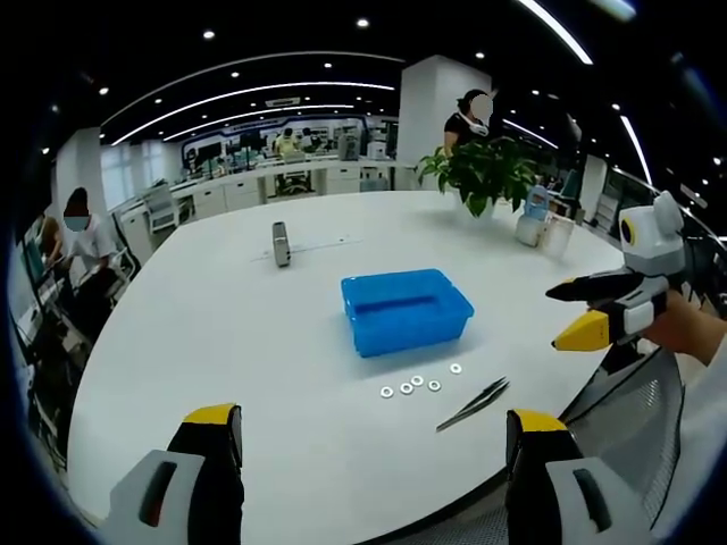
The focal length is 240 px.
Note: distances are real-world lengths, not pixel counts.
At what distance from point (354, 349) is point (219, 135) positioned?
5.812 m

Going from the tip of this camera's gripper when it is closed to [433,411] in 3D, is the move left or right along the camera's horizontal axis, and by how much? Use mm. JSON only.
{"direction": "right", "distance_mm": 63}

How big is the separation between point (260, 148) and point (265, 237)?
4.975m

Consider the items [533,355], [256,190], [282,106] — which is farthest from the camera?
[282,106]

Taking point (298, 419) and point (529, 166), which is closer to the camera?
point (298, 419)

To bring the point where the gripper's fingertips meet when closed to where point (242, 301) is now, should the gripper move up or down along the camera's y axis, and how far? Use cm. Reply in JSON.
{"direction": "up", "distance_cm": 4.0}

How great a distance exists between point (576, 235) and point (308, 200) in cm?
133.2

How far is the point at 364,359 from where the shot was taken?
1.003ft

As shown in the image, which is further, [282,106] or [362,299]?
[282,106]

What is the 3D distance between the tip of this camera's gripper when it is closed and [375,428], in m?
0.141

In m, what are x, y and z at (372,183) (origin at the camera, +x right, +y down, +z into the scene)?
(-0.044, -1.753, 3.588)

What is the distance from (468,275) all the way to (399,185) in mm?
3308

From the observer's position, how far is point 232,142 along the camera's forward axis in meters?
3.739

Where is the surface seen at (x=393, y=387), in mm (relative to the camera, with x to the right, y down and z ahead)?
(23, 116, 270)

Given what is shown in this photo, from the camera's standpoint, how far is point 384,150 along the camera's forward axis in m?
3.105

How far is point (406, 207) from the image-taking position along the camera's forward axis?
89.8 centimetres

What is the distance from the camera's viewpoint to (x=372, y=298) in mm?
381

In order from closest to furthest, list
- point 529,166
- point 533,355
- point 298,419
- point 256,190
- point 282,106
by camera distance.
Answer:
point 298,419
point 533,355
point 529,166
point 256,190
point 282,106

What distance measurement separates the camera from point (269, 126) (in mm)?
3883

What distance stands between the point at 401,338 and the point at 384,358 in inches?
1.42

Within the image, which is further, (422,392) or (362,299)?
(362,299)

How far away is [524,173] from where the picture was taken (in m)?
0.571

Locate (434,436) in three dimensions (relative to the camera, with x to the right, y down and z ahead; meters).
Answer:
(0.064, 0.156, 0.216)

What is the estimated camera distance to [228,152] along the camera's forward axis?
12.495ft

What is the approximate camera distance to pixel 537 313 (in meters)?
0.384

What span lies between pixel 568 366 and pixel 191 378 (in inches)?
22.59

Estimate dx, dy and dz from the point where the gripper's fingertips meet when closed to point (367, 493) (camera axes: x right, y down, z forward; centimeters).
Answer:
(-1.0, 13.2, 5.0)
